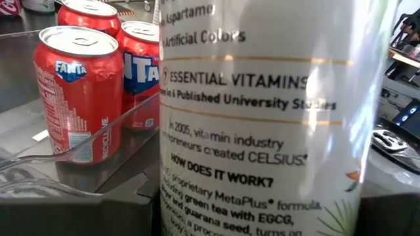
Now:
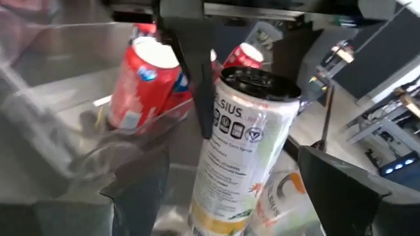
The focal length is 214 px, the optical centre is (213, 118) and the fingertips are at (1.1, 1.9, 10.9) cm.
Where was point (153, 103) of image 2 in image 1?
[101, 114]
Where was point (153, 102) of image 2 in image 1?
[100, 112]
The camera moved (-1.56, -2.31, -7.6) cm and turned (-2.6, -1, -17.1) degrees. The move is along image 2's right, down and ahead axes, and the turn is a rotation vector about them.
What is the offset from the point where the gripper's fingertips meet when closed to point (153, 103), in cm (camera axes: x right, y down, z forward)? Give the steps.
In image 1: (101, 114)
Lens distortion: small
Corrected for the turn = (101, 114) rotated by (2.6, 1, 17.1) degrees = (113, 72)
Parallax in x = 113 - 153 = -40 px
Pixels from centre = 113 - 213 = -100 px
Depth = (focal length * move right - pixels from centre * move ahead) / parallax = (214 * (-1.56) - (-100) * (-7.6)) / (-40) = (-333.84 - 760) / (-40) = -1093.84 / (-40) = 27.3 cm
Right of the camera = (x - centre x) * depth / focal length = (153 - 213) * 27.3 / 214 = -7.7 cm
Down from the camera = (y - centre y) * depth / focal length = (103 - 118) * 27.3 / 214 = -1.9 cm
From the fingertips = (right, down, depth) - fingertips = (-7.7, -1.9, 27.3) - (1.1, 1.9, 10.9) = (-8.8, -3.8, 16.4) cm
Is that point where the fingertips would close? no
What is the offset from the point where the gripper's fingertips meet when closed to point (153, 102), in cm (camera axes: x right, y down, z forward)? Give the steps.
In image 1: (100, 112)
Lens distortion: small
Corrected for the turn = (100, 112) rotated by (2.6, 1, 17.1) degrees = (112, 70)
Parallax in x = 112 - 153 = -41 px
Pixels from centre = 112 - 213 = -101 px
Depth = (focal length * move right - pixels from centre * move ahead) / parallax = (214 * (-1.56) - (-101) * (-7.6)) / (-41) = (-333.84 - 767.6) / (-41) = -1101.44 / (-41) = 26.9 cm
Right of the camera = (x - centre x) * depth / focal length = (153 - 213) * 26.9 / 214 = -7.5 cm
Down from the camera = (y - centre y) * depth / focal length = (102 - 118) * 26.9 / 214 = -2.0 cm
From the fingertips = (right, down, depth) - fingertips = (-7.5, -2.0, 26.9) - (1.1, 1.9, 10.9) = (-8.6, -3.9, 16.0) cm
Is that point where the fingertips would close? no
